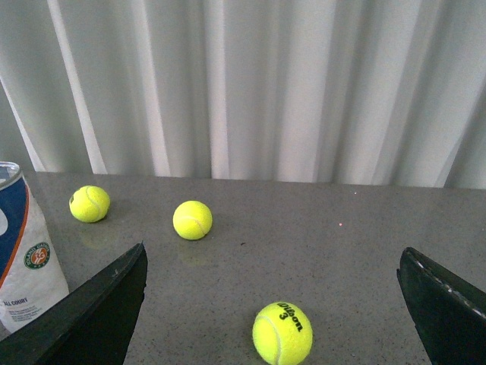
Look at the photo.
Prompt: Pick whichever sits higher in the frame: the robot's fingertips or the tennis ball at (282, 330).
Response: In the frame, the robot's fingertips appear higher than the tennis ball at (282, 330).

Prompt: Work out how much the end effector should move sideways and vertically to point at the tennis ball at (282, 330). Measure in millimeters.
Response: The in-plane displacement between the gripper axis and the tennis ball at (282, 330) amounts to 33 mm to the right and 217 mm down.

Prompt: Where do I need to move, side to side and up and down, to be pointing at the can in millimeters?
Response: To aim the arm at the can, jog it 228 mm to the left and 173 mm down.

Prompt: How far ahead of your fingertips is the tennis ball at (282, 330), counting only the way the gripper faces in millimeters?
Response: In the gripper's forward direction, the gap from the tips to the tennis ball at (282, 330) measures 121 mm.

